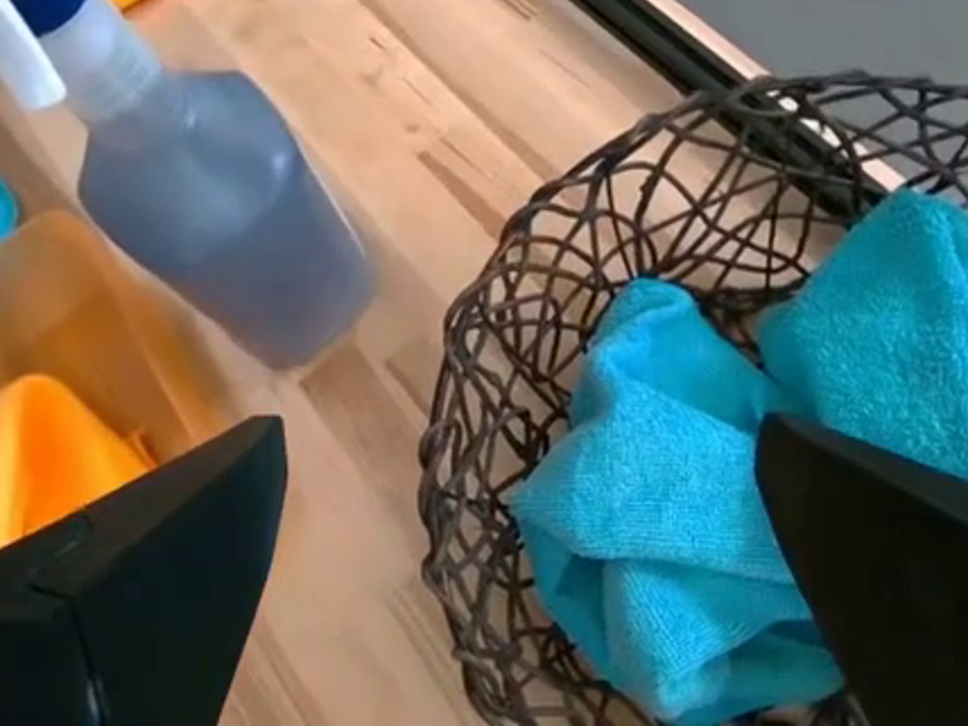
If the photo were mistakenly rotated 180 degrees and then flipped top-to-bottom, which side of centre would the blue towel at pixel x=917, y=342 be on, left or right?
1) right
2) left
2
Was the camera aimed too far right to have the spray bottle at pixel x=204, y=195 centred?
1) yes
2) no
1
If you pull the orange towel at pixel x=19, y=457 toward the centre of the photo, on which side of it are you, right or left?
1) right
2) left
1
